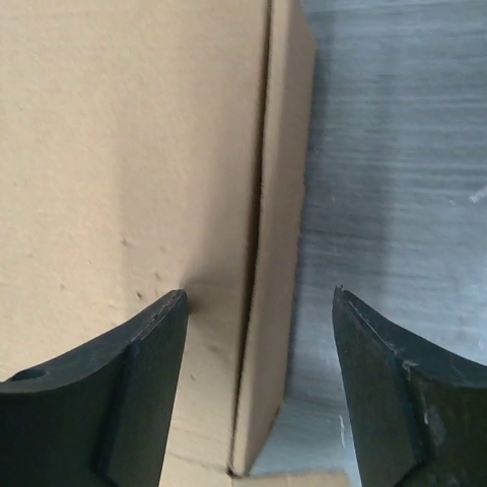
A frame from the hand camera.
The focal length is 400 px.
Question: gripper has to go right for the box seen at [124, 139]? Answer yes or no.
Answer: no

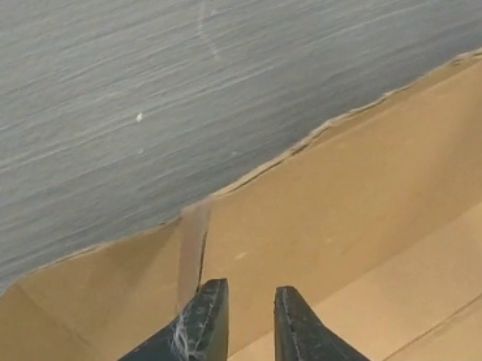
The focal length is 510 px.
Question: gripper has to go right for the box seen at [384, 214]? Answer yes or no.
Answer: yes

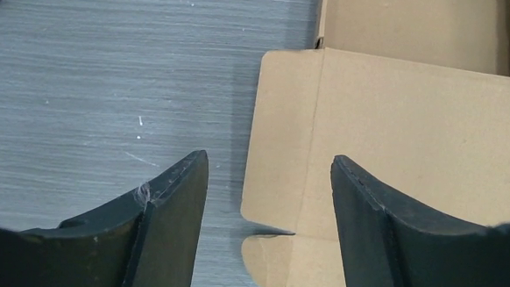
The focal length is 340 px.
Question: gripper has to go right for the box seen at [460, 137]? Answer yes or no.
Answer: yes

